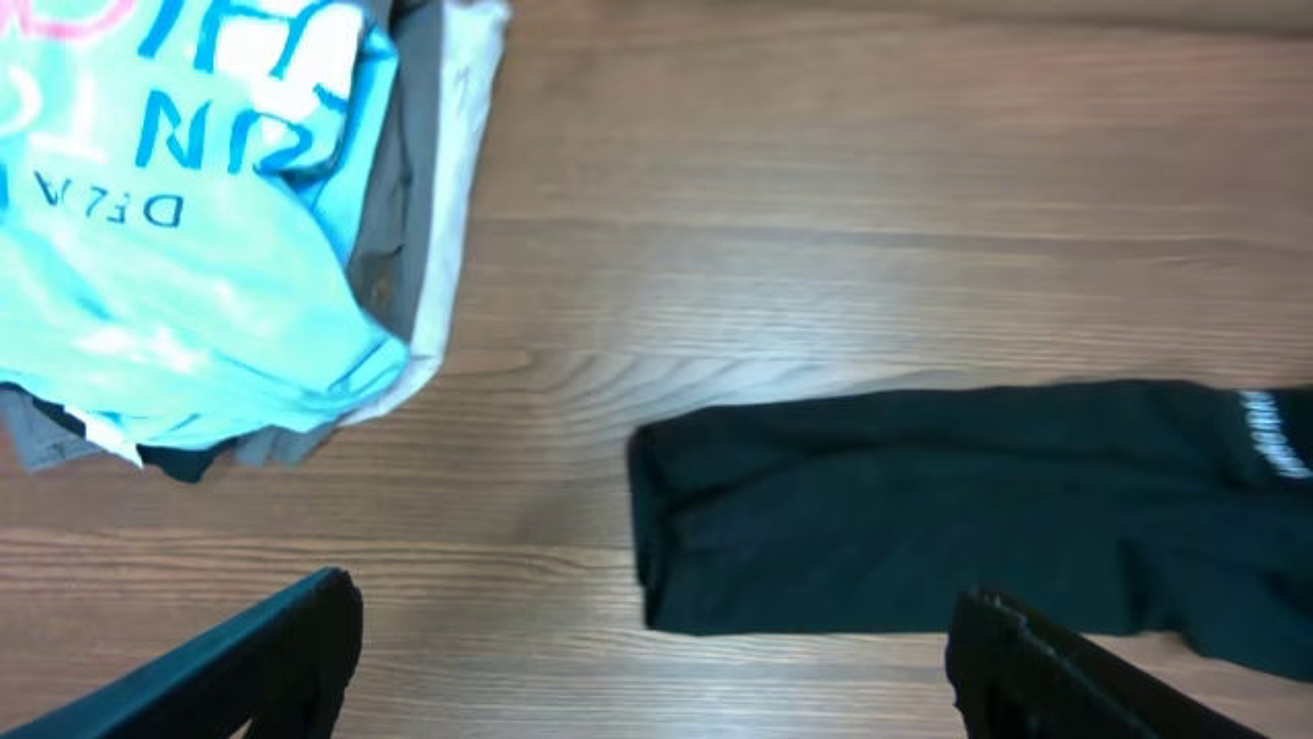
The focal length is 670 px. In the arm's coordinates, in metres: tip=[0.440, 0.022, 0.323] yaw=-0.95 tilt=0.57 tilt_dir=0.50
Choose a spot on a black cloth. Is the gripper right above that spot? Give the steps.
Black cloth: pixel (1096, 499)
Where the gripper would land: (615, 478)
Gap right in the image ~ 0.309 m
Gap up in the image ~ -0.011 m
Image right, in the arm's axes = (cos(yaw), sin(yaw)) = (cos(-0.95), sin(-0.95)) = (0.582, -0.813)
Image up, in the arm's axes = (-sin(yaw), cos(yaw)) = (0.813, 0.582)
Move = gap right * image right + gap up * image up = 0.309 * (0.582, -0.813) + (-0.011) * (0.813, 0.582) = (0.171, -0.258) m
New position = tip + move = (0.440, 0.022) + (0.171, -0.258) = (0.611, -0.236) m
Distance to move = sqrt(0.171**2 + (-0.258)**2) = 0.310 m
Lined up (within 0.02 m)? 0.310 >= 0.02, so no
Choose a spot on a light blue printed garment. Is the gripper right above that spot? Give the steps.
Light blue printed garment: pixel (193, 109)
Where the gripper would land: (615, 478)
Gap right in the image ~ -0.173 m
Gap up in the image ~ 0.152 m
Image right, in the arm's axes = (cos(yaw), sin(yaw)) = (cos(-0.95), sin(-0.95)) = (0.582, -0.813)
Image up, in the arm's axes = (-sin(yaw), cos(yaw)) = (0.813, 0.582)
Move = gap right * image right + gap up * image up = -0.173 * (0.582, -0.813) + 0.152 * (0.813, 0.582) = (0.023, 0.229) m
New position = tip + move = (0.440, 0.022) + (0.023, 0.229) = (0.463, 0.251) m
Distance to move = sqrt(0.023**2 + 0.229**2) = 0.230 m
Lined up (within 0.02 m)? 0.230 >= 0.02, so no
